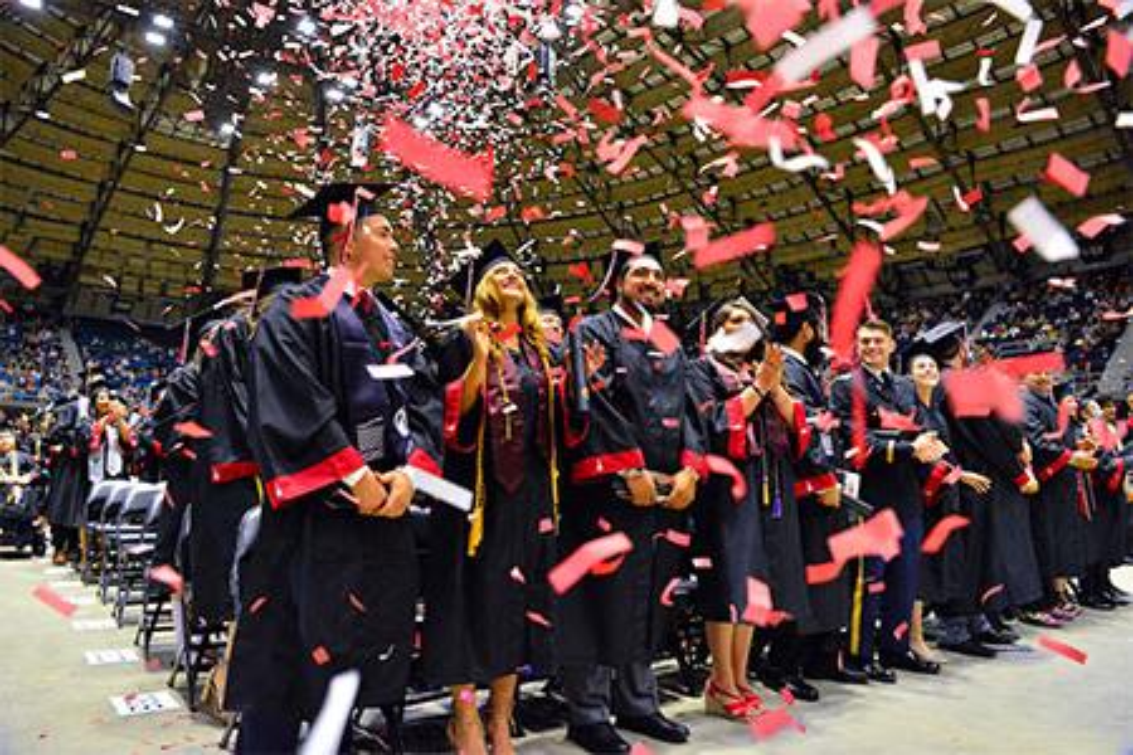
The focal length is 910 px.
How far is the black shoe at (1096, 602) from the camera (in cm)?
613.7
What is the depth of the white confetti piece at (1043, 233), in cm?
252.8
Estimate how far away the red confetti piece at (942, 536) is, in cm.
437.9
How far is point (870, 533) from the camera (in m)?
4.04
